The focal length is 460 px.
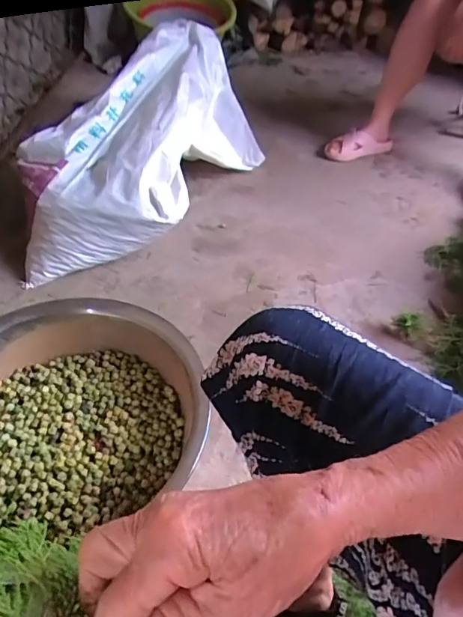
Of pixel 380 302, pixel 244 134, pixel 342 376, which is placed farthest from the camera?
pixel 244 134

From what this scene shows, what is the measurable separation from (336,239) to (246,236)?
0.239 meters

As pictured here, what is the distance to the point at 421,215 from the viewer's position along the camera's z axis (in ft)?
4.072

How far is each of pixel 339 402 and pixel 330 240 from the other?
879 mm

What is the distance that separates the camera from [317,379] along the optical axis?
39.6 centimetres

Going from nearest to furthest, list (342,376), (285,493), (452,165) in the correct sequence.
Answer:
1. (285,493)
2. (342,376)
3. (452,165)

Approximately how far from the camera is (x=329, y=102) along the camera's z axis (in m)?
1.750

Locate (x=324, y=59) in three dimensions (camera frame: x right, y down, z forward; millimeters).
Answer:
(395, -1063, 1976)

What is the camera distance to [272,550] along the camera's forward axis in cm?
19.7

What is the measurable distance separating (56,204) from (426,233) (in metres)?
0.907

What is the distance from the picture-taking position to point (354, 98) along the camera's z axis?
180.2 centimetres

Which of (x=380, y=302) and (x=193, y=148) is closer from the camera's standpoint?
(x=380, y=302)

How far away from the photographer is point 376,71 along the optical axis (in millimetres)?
2268

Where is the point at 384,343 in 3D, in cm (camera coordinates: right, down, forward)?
(31.5, 7.2, 95.4)

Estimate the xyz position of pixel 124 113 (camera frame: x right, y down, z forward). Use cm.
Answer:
(-26.5, -48.5, 115.0)

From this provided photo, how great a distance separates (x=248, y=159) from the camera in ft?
4.454

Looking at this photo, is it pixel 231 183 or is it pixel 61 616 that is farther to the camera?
pixel 231 183

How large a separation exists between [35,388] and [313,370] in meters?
0.592

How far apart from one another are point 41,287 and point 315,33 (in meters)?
1.799

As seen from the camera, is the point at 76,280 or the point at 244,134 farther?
the point at 244,134

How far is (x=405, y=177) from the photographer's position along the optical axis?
4.611 feet

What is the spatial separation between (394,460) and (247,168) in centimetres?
122.8

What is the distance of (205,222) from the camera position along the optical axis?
1217 millimetres
